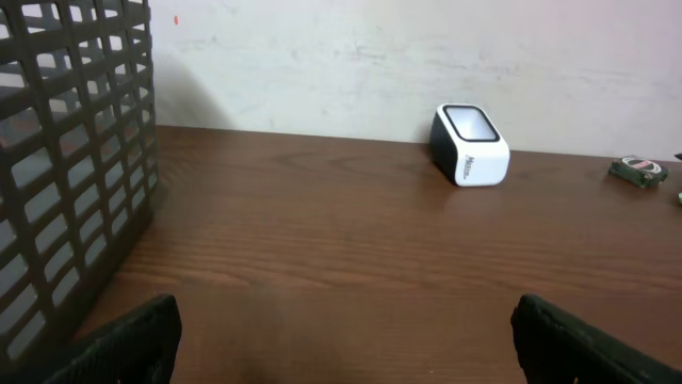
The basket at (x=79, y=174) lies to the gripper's left.
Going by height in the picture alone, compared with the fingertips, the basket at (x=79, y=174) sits higher.
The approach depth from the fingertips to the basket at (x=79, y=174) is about 0.155 metres.
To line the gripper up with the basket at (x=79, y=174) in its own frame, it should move 0.189 metres left and 0.024 metres down.
